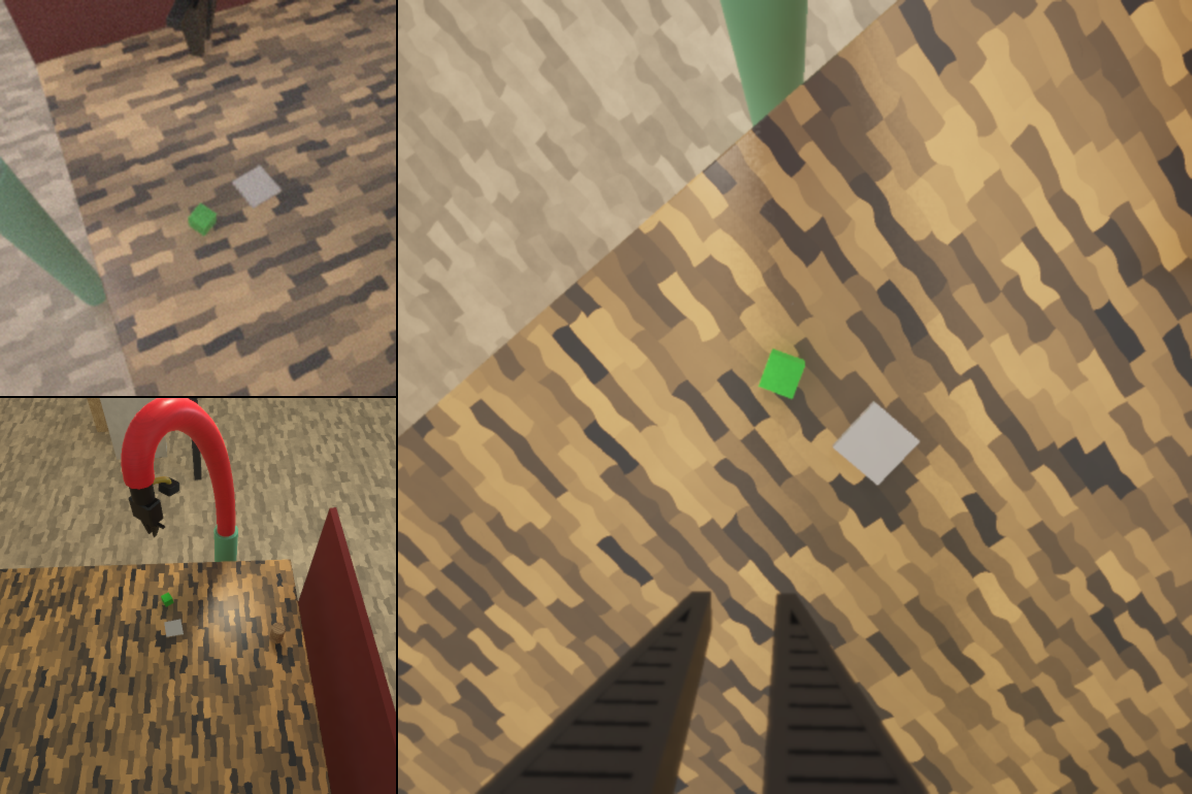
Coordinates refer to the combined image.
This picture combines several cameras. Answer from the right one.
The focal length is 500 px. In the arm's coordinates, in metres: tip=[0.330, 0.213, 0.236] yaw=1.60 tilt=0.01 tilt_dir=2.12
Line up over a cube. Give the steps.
Cube: pixel (782, 373)
Going straight down, the gripper lands at: (780, 374)
Gap right in the image: about 0.001 m
Gap up in the image: about 0.000 m
Image right, in the arm's axes = (cos(yaw), sin(yaw)) = (cos(1.60), sin(1.60)) = (-0.029, 1.000)
Image up, in the arm's axes = (-sin(yaw), cos(yaw)) = (-1.000, -0.029)
Move = gap right * image right + gap up * image up = 0.001 * (-0.029, 1.000) + 0.000 * (-1.000, -0.029) = (0.000, 0.001) m
Target = tip + move = (0.330, 0.213) + (0.000, 0.001) = (0.330, 0.214) m
Distance to move = sqrt(0.000^2 + 0.001^2) = 0.001 m
Lined up before the move (within 0.02 m)? 0.001 < 0.02, so yes
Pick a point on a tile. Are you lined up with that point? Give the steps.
Tile: pixel (874, 443)
Going straight down, the gripper lands at: (780, 374)
Gap right in the image: about 0.082 m
Gap up in the image: about -0.064 m
Image right, in the arm's axes = (cos(yaw), sin(yaw)) = (cos(1.60), sin(1.60)) = (-0.029, 1.000)
Image up, in the arm's axes = (-sin(yaw), cos(yaw)) = (-1.000, -0.029)
Move = gap right * image right + gap up * image up = 0.082 * (-0.029, 1.000) + (-0.064) * (-1.000, -0.029) = (0.062, 0.084) m
Target = tip + move = (0.330, 0.213) + (0.062, 0.084) = (0.392, 0.297) m
Distance to move = sqrt(0.062^2 + 0.084^2) = 0.104 m
Lined up (within 0.02 m)? 0.104 >= 0.02, so no
